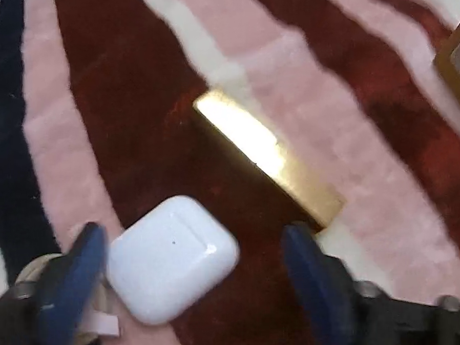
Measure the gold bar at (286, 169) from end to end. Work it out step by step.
Physical size ≈ 8.9 cm
Edge pixels: (204, 93), (336, 216)
Size in the image = sqrt((336 - 204)^2 + (216 - 93)^2) = 180 px
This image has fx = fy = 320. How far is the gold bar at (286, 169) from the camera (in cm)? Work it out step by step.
Depth = focal length * physical size / size in the image = 320 * 8.9 / 180 = 15.8 cm
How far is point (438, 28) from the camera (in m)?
0.23
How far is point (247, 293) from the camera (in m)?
0.13
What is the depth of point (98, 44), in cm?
20.8
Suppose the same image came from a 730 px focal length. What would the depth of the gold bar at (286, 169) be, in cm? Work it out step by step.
Depth = focal length * physical size / size in the image = 730 * 8.9 / 180 = 36.1 cm
